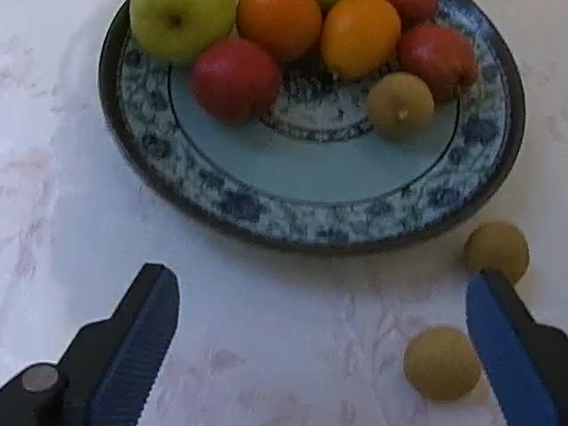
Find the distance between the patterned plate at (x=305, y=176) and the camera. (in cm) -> 19.0
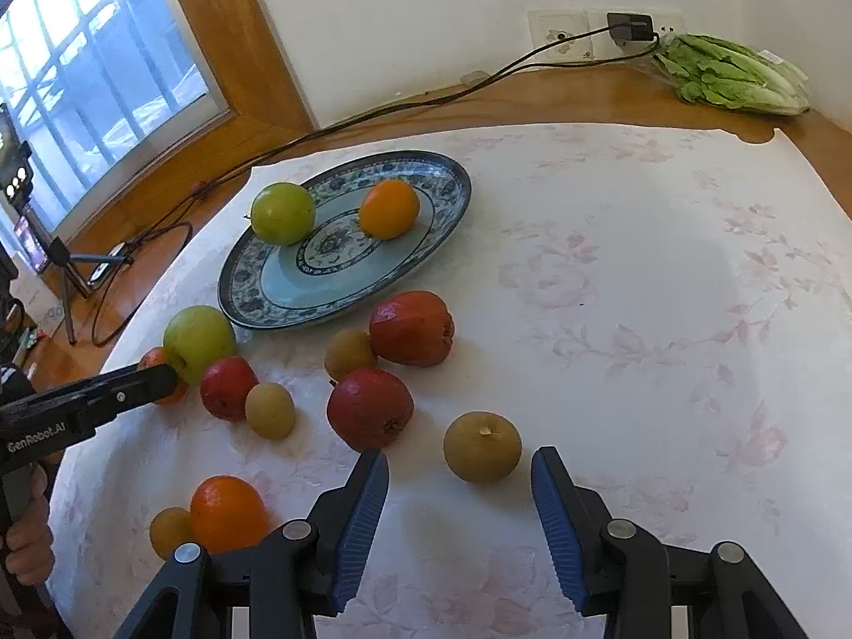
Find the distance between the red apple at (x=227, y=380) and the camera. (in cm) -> 15.4
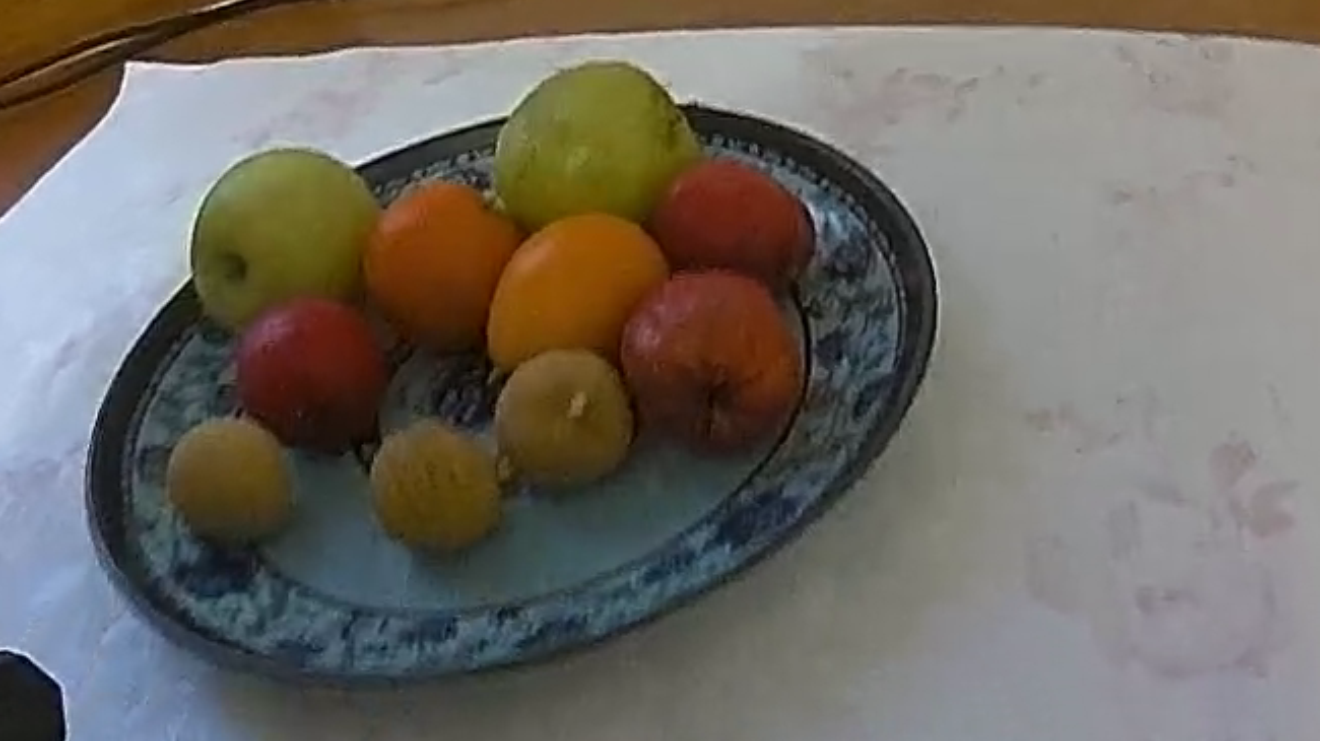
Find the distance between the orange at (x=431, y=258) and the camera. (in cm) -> 24.7
